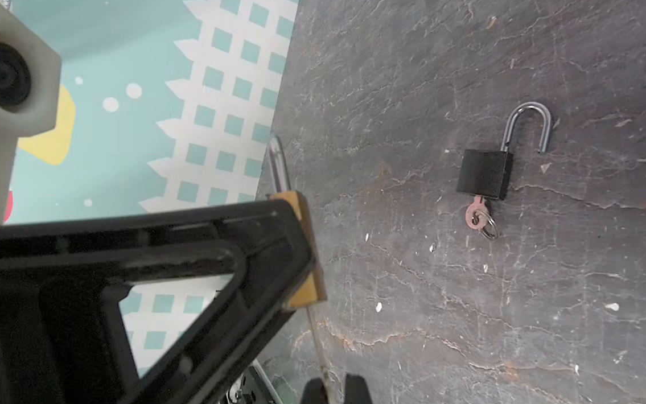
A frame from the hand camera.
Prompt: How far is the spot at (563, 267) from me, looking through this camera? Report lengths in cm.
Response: 20.1 centimetres

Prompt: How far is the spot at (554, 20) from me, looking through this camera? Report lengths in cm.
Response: 22.4 centimetres

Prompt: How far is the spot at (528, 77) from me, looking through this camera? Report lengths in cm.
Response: 23.4 centimetres

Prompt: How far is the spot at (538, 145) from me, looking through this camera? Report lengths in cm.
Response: 22.2 centimetres

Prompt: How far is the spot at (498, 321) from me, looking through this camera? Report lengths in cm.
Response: 22.9 centimetres

